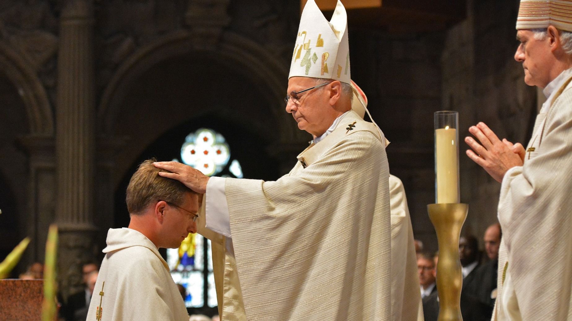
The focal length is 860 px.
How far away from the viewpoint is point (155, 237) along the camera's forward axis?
3059 mm

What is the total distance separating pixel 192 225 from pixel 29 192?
983 centimetres

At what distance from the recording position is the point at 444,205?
3445 mm

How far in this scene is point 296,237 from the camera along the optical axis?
10.3ft

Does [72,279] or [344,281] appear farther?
[72,279]

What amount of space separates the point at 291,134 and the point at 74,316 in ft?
15.3

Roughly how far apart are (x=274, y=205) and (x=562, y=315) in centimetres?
108

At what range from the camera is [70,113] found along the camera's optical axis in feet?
39.2

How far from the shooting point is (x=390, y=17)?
1009cm

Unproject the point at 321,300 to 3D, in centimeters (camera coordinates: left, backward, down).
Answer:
(-13, -309, 50)

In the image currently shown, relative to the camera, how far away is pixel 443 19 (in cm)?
1031

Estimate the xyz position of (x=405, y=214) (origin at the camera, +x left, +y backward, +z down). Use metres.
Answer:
(-0.61, -4.35, 0.28)

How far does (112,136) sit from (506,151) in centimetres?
1019

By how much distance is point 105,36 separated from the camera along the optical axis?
41.7ft

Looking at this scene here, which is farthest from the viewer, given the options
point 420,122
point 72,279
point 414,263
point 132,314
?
point 420,122

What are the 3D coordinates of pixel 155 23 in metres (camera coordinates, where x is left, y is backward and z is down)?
(1.95, -12.83, -2.05)

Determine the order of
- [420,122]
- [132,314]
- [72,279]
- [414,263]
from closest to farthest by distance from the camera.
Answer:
1. [132,314]
2. [414,263]
3. [72,279]
4. [420,122]

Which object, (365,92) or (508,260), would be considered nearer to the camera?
(508,260)

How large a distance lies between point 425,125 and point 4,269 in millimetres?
11691

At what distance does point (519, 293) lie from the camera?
277 cm

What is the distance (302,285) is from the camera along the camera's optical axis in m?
3.13

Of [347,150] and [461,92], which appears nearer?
[347,150]

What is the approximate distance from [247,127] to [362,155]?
12.4 metres
